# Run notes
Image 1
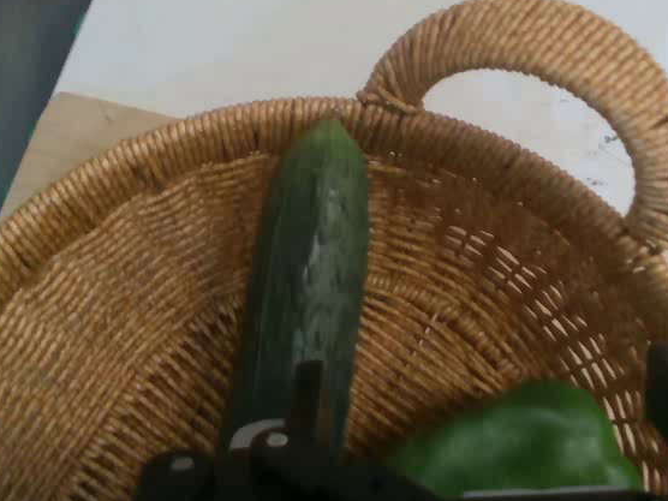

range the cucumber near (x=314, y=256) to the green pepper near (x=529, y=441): 8.5 centimetres
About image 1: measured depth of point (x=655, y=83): 21.4 centimetres
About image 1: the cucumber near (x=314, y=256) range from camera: 21.2 centimetres
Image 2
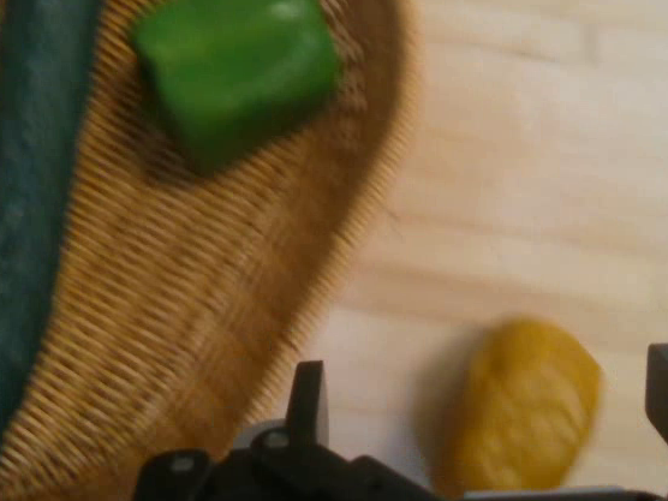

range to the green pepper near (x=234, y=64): 28.8 centimetres
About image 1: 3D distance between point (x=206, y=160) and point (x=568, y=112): 16.2 centimetres
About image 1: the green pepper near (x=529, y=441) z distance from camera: 21.8 centimetres
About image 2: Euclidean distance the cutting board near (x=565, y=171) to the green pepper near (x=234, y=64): 17.2 centimetres
